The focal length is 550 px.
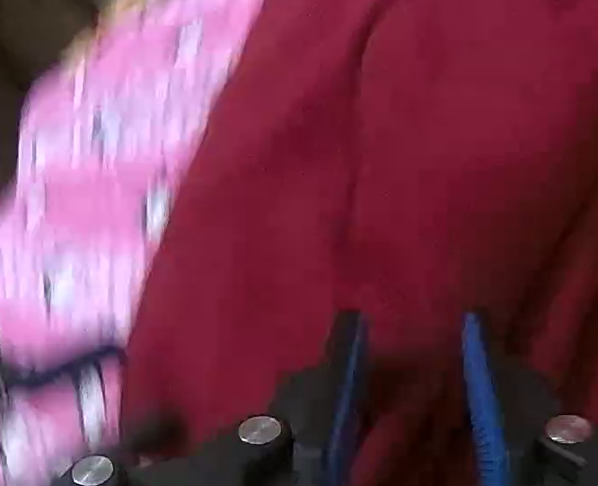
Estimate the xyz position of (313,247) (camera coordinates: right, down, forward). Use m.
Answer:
(0.005, 0.001, 0.183)

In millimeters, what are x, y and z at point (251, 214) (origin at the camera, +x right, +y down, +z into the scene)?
(-18, -10, 205)

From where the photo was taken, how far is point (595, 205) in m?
0.144

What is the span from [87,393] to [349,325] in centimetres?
27.3

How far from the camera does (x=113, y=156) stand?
44.2 cm

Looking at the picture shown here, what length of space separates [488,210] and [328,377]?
2.89 inches

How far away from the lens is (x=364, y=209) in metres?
0.169

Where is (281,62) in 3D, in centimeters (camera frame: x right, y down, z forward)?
(-0.9, -7.6, 22.8)

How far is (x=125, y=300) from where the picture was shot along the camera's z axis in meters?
0.352

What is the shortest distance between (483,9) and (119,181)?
328mm

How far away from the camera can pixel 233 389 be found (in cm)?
18.3

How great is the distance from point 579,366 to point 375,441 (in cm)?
6.0

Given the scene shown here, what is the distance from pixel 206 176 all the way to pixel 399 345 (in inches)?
4.67

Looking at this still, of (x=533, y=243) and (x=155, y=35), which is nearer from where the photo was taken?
(x=533, y=243)

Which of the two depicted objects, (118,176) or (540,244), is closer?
(540,244)

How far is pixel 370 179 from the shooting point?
17.0cm

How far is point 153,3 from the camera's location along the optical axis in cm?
47.5

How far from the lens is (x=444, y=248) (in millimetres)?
145

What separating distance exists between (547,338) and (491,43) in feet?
0.320

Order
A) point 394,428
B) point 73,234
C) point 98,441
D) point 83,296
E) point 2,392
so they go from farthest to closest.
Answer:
point 73,234 > point 83,296 > point 98,441 > point 2,392 > point 394,428

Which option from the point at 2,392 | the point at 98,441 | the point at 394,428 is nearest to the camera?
the point at 394,428

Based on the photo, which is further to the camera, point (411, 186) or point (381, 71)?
point (381, 71)

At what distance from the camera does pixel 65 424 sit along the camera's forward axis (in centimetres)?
33.0
